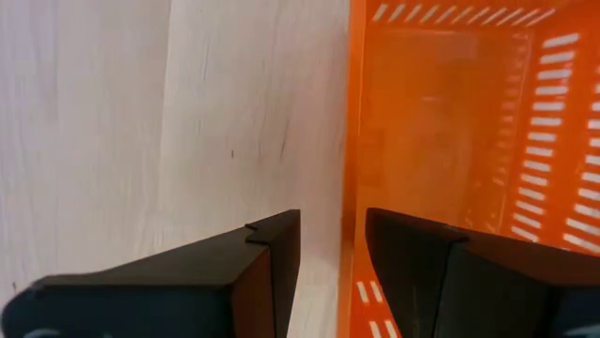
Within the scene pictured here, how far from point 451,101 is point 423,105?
14 millimetres

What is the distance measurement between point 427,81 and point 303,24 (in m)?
0.064

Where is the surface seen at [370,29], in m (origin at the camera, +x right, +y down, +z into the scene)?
(0.031, -0.065, 0.138)

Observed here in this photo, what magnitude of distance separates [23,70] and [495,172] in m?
0.231

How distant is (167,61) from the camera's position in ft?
0.458

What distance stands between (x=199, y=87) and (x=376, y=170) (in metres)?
0.094

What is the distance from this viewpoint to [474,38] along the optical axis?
0.464ft

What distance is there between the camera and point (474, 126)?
0.489 feet

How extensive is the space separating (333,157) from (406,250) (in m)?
0.084

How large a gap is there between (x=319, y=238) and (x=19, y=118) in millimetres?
157

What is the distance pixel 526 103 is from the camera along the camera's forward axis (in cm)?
14.6

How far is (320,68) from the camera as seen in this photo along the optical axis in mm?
144

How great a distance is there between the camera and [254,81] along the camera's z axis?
144mm

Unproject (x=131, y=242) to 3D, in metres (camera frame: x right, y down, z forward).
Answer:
(-0.090, 0.037, 0.159)

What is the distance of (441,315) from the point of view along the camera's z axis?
63 millimetres

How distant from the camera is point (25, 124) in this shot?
142 mm

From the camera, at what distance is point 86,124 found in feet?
0.473

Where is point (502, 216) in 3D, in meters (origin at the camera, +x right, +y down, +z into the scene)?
(0.106, 0.024, 0.159)
